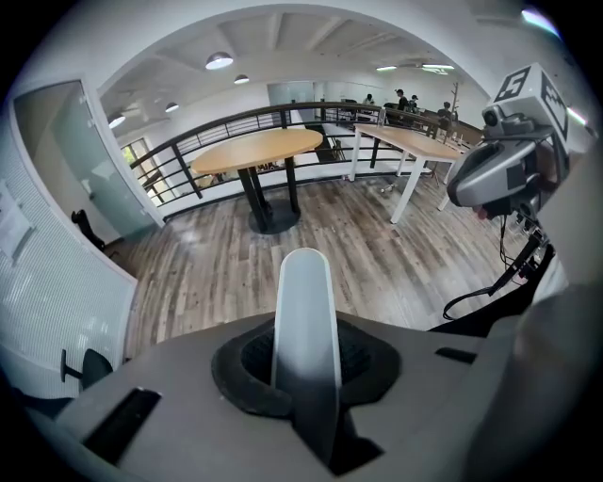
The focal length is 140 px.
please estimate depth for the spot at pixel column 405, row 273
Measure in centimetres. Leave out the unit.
96

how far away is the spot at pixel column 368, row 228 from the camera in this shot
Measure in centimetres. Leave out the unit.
128

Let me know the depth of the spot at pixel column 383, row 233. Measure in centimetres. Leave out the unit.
122

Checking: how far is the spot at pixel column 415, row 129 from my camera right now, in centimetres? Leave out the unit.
152

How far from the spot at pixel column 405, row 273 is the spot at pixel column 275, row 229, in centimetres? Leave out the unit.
118

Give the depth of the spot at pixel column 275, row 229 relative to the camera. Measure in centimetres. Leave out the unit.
132

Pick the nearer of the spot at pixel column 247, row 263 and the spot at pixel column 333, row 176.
spot at pixel column 247, row 263

